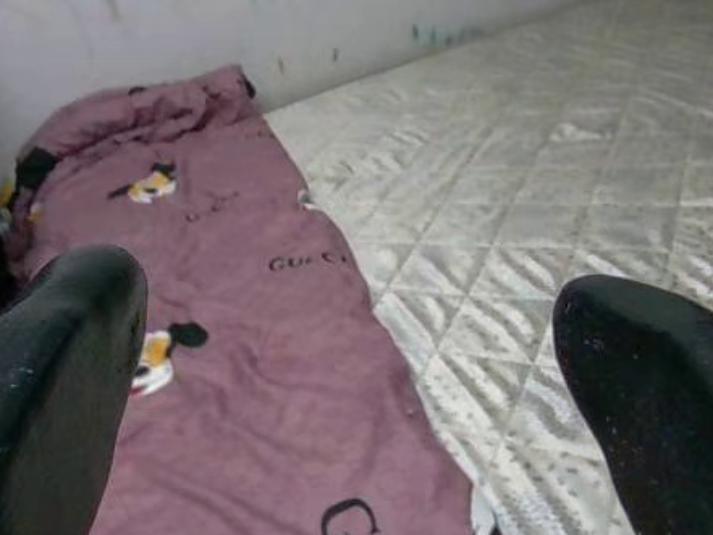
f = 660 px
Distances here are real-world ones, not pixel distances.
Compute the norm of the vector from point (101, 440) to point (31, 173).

approximately 127.7 centimeters

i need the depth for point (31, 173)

approximately 120.3 centimeters

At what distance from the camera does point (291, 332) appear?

approximately 70.8 centimeters

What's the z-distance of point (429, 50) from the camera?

approximately 147.9 centimeters

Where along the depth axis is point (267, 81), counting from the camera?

approximately 137.9 centimeters

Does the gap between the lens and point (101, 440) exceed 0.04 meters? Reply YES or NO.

YES

